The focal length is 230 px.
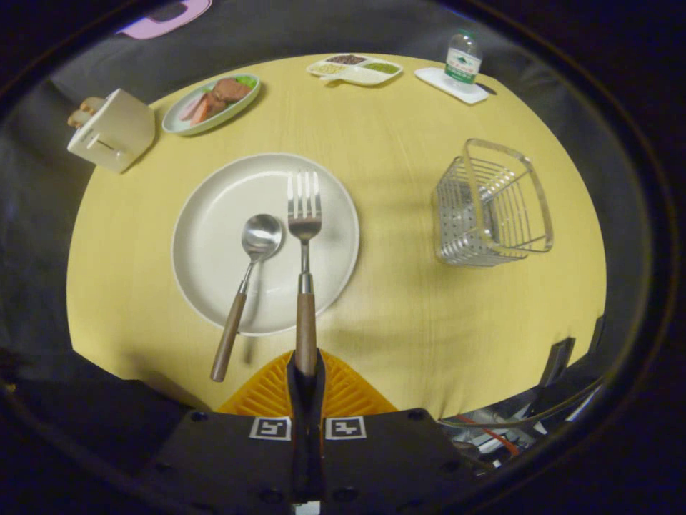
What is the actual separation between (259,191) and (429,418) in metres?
0.276

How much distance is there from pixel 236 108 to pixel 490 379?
56.9cm

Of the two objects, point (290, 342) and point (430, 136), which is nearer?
point (290, 342)

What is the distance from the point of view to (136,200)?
10.74 inches

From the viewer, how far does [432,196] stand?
0.242 metres

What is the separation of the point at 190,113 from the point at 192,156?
14.7 centimetres

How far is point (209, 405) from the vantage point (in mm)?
201

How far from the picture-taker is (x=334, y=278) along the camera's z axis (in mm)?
218

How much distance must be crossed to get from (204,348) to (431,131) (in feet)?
1.503

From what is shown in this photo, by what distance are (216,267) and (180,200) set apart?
0.143 meters

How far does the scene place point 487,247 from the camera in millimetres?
149

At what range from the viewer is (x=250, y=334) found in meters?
0.192

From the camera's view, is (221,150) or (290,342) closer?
(290,342)

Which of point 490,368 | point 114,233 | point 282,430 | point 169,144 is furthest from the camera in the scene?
point 169,144

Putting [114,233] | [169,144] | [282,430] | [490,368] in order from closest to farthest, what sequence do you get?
1. [282,430]
2. [490,368]
3. [114,233]
4. [169,144]

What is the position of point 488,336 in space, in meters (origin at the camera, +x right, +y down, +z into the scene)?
(0.169, 0.097, 0.213)

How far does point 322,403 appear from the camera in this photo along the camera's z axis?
80 millimetres

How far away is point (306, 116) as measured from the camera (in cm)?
29.5

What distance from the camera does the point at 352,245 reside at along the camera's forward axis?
21.5cm

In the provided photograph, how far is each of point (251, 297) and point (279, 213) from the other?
107 millimetres

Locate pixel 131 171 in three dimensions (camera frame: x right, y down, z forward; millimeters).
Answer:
(-413, -212, 292)

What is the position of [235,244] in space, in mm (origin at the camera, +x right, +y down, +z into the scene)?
(-117, -18, 238)

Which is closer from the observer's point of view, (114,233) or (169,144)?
(114,233)
